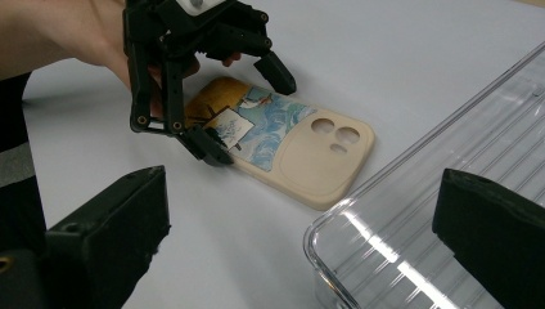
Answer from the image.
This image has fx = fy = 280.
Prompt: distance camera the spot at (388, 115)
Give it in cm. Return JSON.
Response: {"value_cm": 23.3}

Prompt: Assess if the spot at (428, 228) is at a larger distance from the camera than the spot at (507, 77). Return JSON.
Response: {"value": false}

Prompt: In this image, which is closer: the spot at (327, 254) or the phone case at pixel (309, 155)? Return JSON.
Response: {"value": "spot at (327, 254)"}

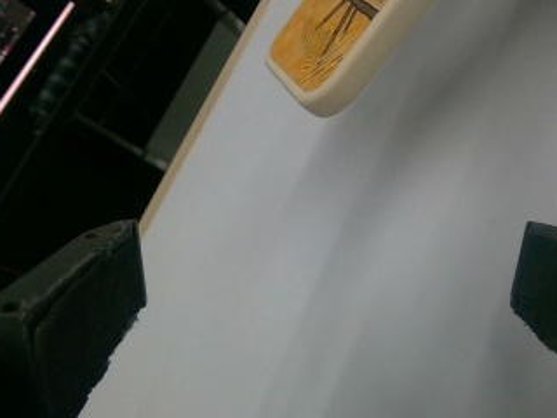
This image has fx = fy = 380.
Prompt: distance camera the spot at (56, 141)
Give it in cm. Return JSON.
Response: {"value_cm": 104.8}

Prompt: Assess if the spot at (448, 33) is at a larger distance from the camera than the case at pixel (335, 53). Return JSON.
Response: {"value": true}

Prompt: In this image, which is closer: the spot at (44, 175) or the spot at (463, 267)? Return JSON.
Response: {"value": "spot at (463, 267)"}

